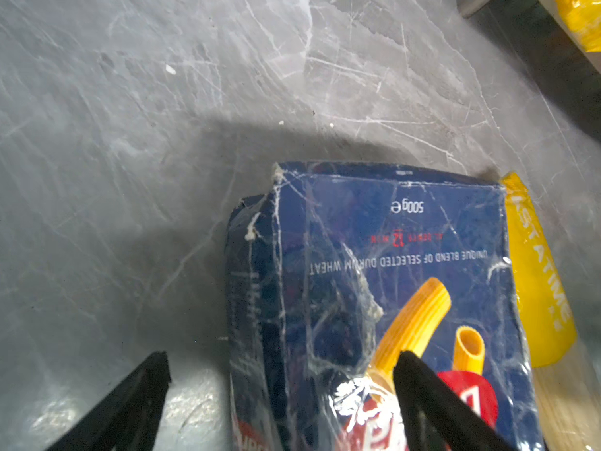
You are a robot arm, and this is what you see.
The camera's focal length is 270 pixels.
The Barilla pack has a depth from the camera of 4.4 in.
Horizontally, the Barilla pack is offset from the gripper to the right.
In the wrist view, the vertical jog that puts the tool tip in line with the Barilla pack is 0.9 in up.
